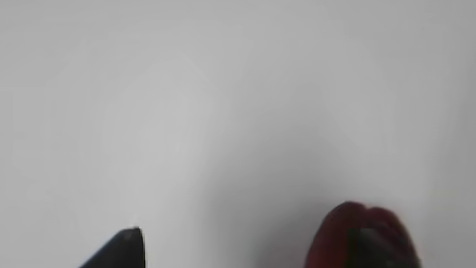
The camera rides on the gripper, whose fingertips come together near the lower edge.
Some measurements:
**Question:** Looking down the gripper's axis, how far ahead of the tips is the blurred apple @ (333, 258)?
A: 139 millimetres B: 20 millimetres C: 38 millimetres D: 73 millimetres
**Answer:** A

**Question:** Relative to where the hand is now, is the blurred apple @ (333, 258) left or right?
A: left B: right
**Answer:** B

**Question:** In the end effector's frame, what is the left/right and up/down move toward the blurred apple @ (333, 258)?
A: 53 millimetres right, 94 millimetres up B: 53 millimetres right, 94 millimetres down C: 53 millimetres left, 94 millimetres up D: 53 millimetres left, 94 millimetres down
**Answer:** B

